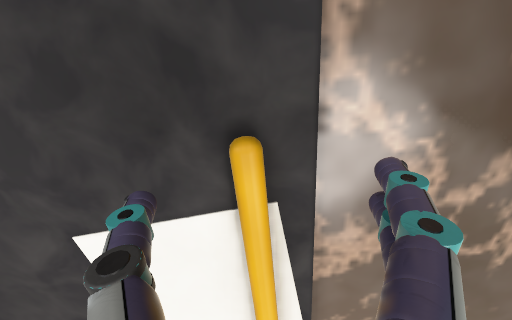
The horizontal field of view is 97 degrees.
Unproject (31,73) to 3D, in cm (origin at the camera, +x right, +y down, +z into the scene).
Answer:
(-13.8, -5.3, 13.9)

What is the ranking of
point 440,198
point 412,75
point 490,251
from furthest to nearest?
point 490,251
point 440,198
point 412,75

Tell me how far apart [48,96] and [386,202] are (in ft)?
0.661

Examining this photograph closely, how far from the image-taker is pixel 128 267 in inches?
2.79

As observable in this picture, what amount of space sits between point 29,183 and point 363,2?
0.871 feet

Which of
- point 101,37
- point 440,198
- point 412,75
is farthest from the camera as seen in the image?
point 440,198

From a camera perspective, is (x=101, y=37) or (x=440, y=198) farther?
(x=440, y=198)

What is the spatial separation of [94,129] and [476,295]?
403mm

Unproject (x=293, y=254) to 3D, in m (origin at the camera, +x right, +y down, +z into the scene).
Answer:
(0.034, 0.086, 0.205)

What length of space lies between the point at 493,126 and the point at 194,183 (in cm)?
22.6

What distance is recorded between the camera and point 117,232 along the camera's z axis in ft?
0.286

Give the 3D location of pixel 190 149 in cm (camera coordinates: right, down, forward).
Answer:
(-4.7, -0.7, 16.1)

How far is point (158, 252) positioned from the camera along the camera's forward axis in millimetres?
202

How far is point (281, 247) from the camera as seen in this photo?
0.650 feet

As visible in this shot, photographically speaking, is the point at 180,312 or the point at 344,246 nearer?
the point at 344,246

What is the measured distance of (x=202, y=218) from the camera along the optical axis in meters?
0.185

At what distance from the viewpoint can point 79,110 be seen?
0.149 m

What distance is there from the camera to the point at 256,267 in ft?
0.593

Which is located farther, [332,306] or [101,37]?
[332,306]

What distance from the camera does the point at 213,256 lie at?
20.3 centimetres

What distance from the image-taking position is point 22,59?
5.35 inches

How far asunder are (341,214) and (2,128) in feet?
0.865

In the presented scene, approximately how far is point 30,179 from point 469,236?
378 millimetres
